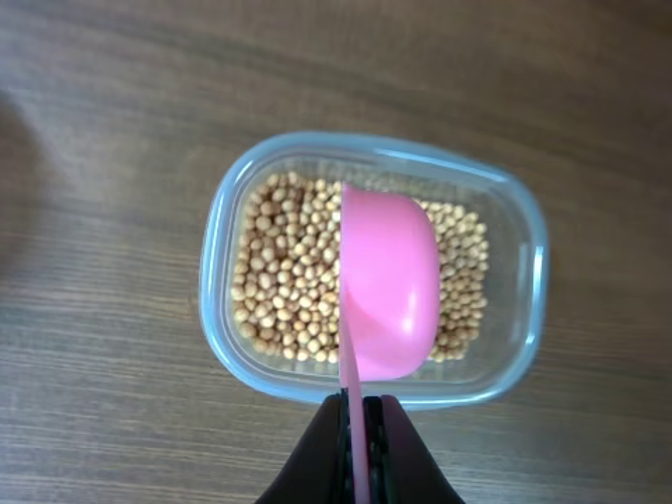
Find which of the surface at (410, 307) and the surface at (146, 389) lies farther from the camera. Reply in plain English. Between the surface at (410, 307) and the surface at (146, 389), the object deeper in the scene is the surface at (146, 389).
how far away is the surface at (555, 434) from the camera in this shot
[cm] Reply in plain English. The estimated depth of the surface at (555, 434) from the camera is 30.0 cm.
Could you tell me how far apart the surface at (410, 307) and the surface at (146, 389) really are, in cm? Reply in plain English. The real-world distance between the surface at (410, 307) and the surface at (146, 389) is approximately 17.6 cm.
